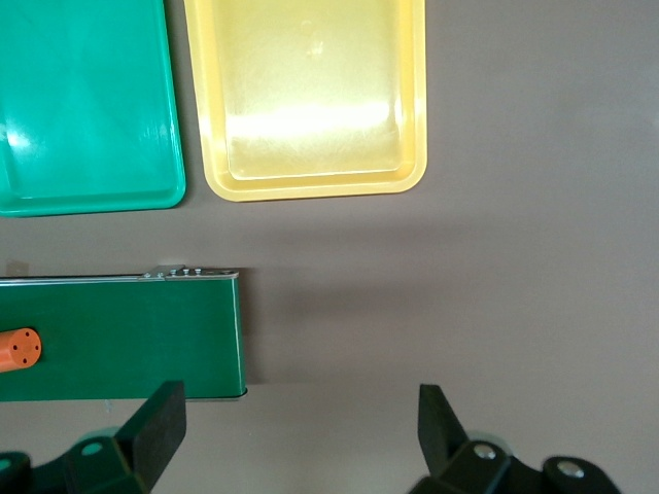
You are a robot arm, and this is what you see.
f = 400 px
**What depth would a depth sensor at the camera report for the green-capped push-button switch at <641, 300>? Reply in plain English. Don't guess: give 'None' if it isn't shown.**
None

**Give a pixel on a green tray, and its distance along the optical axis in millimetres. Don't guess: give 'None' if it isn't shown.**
<82, 102>, 481 millimetres

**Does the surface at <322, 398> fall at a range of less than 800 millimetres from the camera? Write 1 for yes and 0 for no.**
1

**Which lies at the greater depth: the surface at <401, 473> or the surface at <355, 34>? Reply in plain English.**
The surface at <401, 473>, I'd say.

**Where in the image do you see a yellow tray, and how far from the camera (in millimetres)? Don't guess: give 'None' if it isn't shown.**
<314, 93>, 478 millimetres

